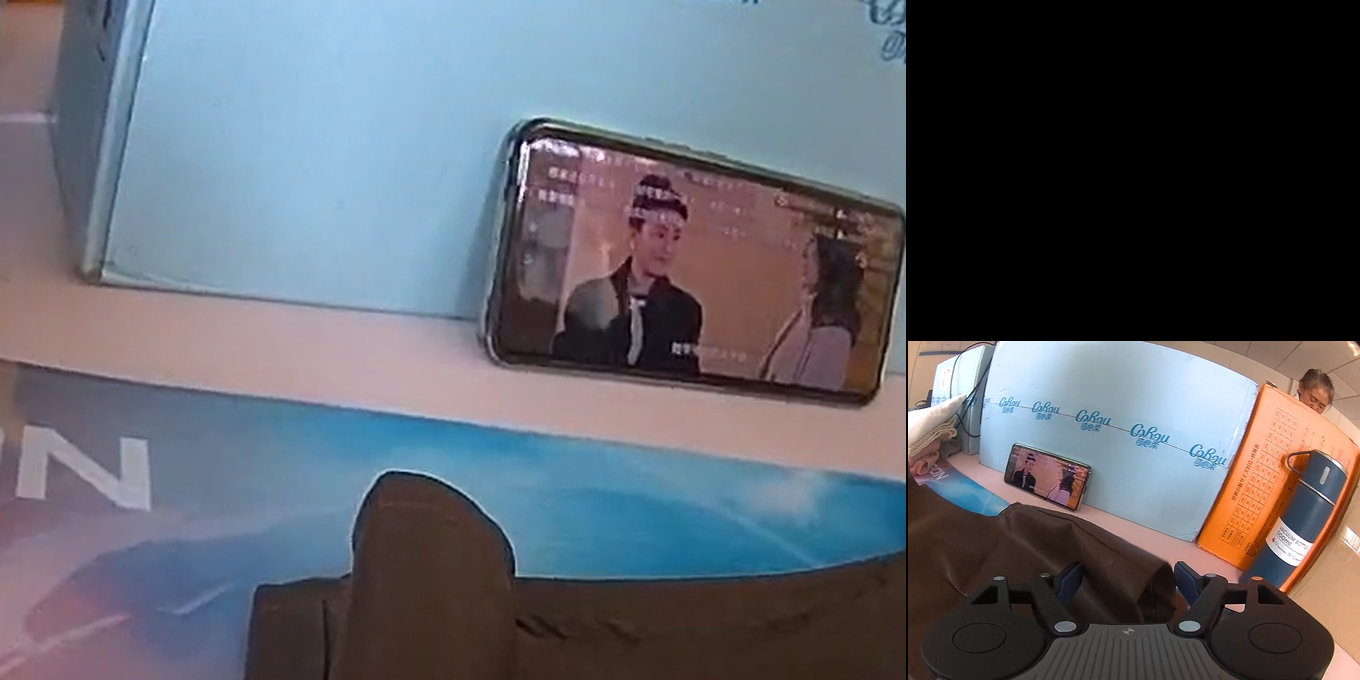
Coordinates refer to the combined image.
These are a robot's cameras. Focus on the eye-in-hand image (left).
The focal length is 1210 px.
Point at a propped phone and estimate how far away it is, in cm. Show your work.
Location: (690, 266)
Edges: (679, 381), (710, 159)
Apparent size = sqrt((710 - 679)**2 + (381 - 159)**2) = 224 px
Physical size ~ 7.2 cm
Distance = focal length * physical size / apparent size = 1210 * 7.2 / 224 = 38.9 cm
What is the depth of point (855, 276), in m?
0.40
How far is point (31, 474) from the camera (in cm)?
24.2
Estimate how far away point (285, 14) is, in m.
0.30
